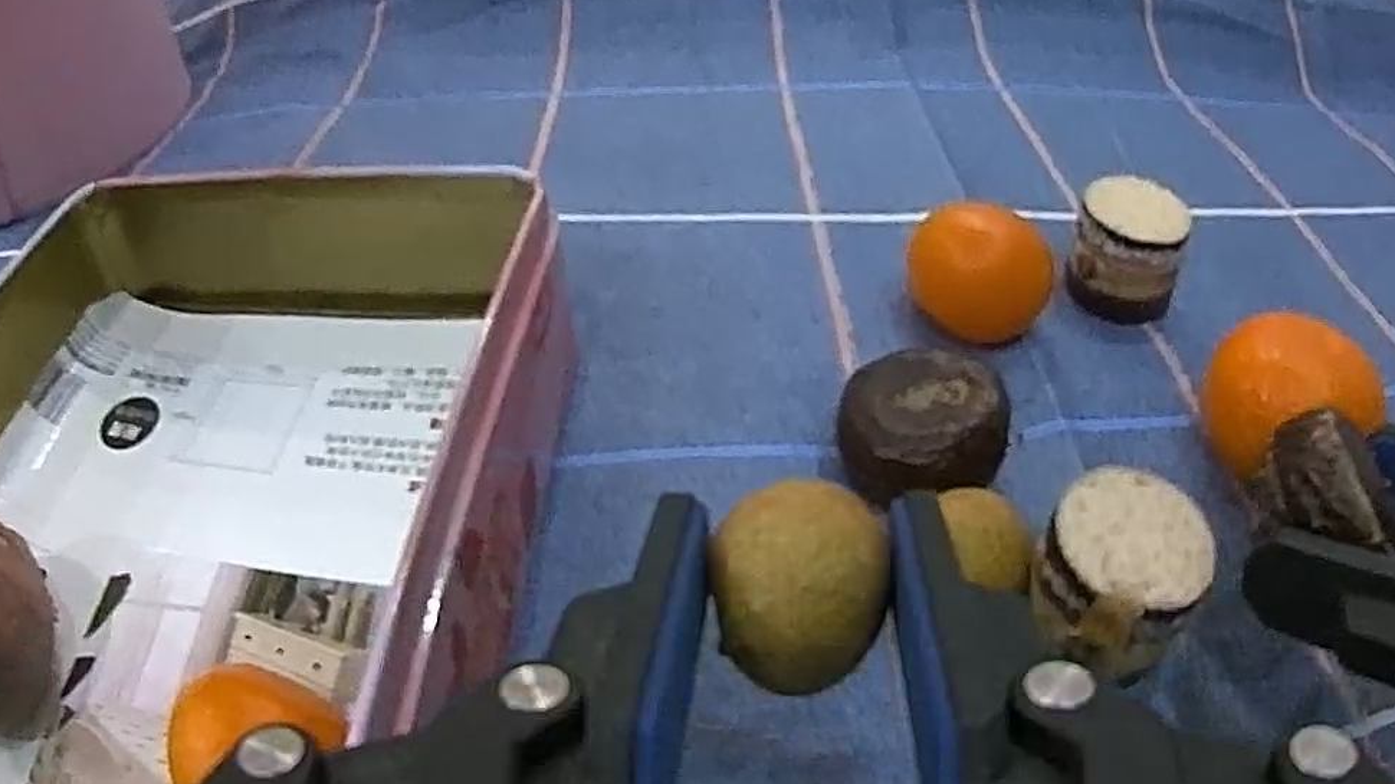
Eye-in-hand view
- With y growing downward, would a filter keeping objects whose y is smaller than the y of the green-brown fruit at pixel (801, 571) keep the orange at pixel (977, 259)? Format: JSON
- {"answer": "yes"}
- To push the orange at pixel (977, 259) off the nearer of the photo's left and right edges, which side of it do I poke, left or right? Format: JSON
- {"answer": "left"}
